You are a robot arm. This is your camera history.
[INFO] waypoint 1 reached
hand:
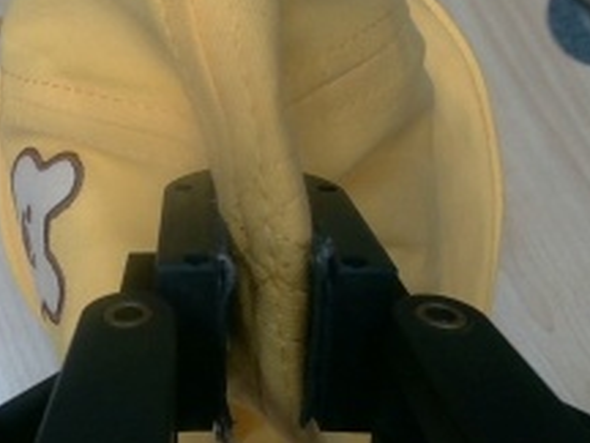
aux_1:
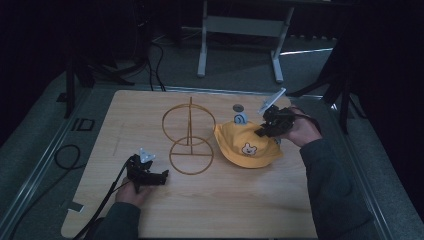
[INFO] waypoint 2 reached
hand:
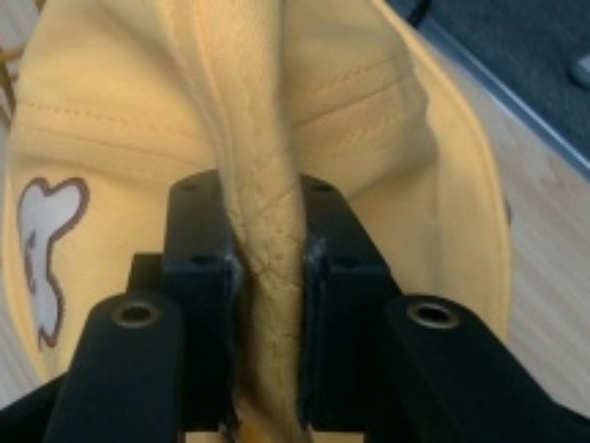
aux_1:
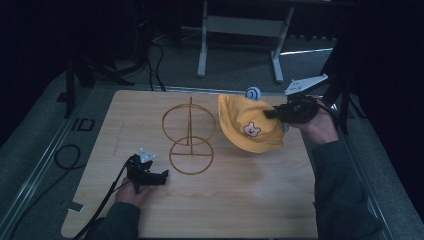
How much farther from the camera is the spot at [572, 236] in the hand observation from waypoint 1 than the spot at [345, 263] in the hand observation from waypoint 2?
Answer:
238 millimetres.
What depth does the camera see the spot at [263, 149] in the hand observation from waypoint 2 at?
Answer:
88 millimetres.
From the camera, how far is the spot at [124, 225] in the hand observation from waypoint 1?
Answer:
130 millimetres.
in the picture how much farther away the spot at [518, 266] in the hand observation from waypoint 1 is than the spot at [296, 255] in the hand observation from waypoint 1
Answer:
221 millimetres.
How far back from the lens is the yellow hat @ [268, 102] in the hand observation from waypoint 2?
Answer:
88 millimetres.
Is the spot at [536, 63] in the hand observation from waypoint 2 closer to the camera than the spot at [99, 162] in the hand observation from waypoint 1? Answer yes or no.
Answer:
No.
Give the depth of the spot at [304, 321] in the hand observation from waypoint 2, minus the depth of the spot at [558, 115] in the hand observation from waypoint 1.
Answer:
-238 millimetres.
